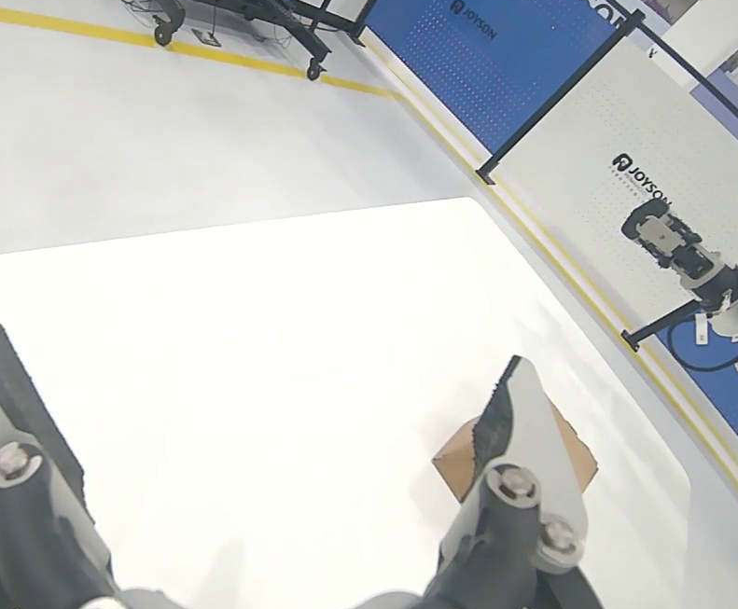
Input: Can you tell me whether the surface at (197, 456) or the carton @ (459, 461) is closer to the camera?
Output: surface at (197, 456)
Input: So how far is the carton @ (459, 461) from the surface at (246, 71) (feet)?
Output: 7.3
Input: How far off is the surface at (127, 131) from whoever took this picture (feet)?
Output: 4.3
